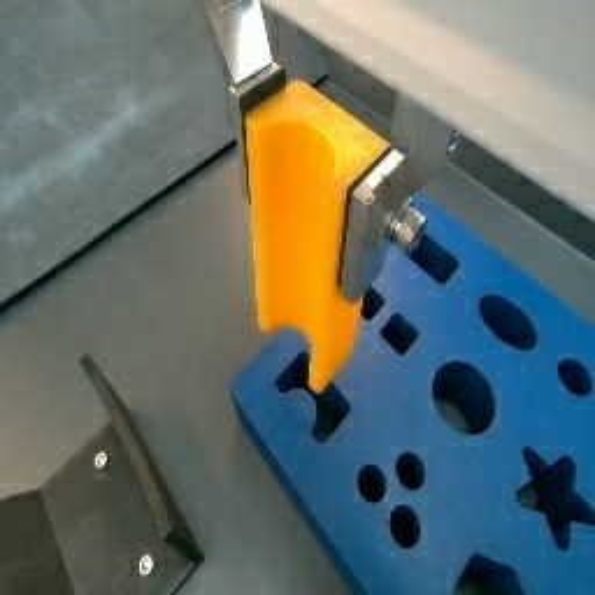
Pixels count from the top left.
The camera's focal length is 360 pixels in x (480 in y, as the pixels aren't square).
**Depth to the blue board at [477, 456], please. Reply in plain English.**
From the lens, the blue board at [477, 456] is about 24 centimetres away.

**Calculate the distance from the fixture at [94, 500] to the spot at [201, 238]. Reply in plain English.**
In the real scene, the fixture at [94, 500] and the spot at [201, 238] are separated by 22 centimetres, point to point.

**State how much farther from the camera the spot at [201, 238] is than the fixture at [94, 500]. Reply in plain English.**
The extra depth of the spot at [201, 238] over the fixture at [94, 500] is 13 centimetres.

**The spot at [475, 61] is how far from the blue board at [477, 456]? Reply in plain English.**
The blue board at [477, 456] and the spot at [475, 61] sit about 22 centimetres from each other.

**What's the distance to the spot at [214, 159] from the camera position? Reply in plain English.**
The distance between the camera and the spot at [214, 159] comes out to 47 centimetres.

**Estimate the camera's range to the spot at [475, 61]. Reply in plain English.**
Relative to the camera, the spot at [475, 61] sits at a depth of 7 centimetres.

